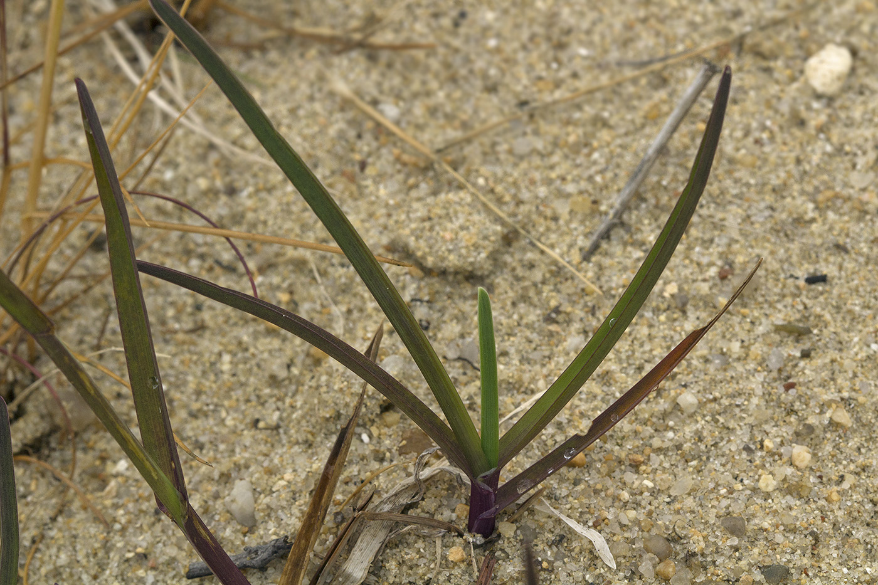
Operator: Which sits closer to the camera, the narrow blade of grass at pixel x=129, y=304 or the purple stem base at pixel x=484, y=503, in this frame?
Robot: narrow blade of grass
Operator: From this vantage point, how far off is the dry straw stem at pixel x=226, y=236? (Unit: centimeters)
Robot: 12.4
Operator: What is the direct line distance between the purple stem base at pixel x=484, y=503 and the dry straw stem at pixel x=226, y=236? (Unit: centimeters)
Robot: 4.8
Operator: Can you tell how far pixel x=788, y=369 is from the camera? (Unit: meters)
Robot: 0.134
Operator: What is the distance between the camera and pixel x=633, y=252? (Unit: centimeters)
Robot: 15.0
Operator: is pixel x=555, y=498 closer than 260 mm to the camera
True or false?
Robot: true
